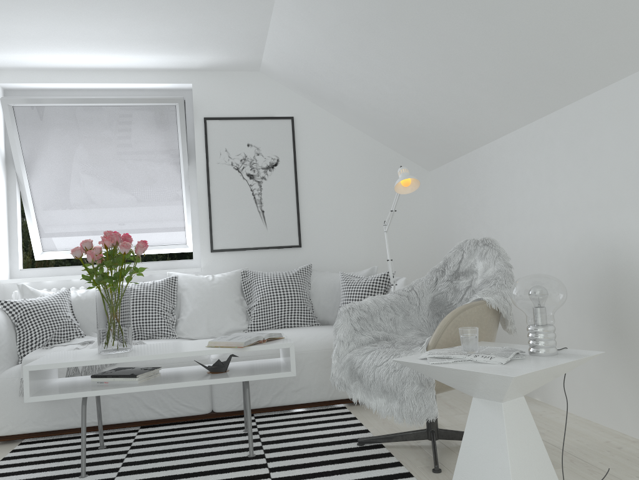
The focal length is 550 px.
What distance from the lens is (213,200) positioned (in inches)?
172

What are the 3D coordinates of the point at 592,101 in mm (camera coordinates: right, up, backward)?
(1327, 672, -2690)

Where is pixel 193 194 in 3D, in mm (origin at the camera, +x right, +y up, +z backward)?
(-1025, 367, -4487)

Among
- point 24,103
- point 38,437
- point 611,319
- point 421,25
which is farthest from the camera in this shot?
point 24,103

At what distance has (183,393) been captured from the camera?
10.5ft

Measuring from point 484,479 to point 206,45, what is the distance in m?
3.31

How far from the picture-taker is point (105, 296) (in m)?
2.67

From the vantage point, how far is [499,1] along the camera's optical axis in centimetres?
242

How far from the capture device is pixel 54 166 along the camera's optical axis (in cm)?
432

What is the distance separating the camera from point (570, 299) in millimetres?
2934

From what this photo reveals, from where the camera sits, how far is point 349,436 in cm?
280

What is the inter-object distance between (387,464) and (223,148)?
2848 mm

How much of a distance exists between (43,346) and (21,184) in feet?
5.08

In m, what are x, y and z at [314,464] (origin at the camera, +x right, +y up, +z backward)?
(-0.02, -0.99, -2.44)

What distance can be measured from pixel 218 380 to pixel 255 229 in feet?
6.49

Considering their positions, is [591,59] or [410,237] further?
[410,237]

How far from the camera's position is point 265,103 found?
4.50 m

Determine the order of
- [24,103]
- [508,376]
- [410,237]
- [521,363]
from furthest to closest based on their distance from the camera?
[410,237], [24,103], [521,363], [508,376]

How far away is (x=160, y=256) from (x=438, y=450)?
6.73 meters

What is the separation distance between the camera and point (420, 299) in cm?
290

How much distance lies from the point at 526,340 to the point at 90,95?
369 centimetres

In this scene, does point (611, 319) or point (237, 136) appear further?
point (237, 136)

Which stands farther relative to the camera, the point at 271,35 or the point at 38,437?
the point at 271,35
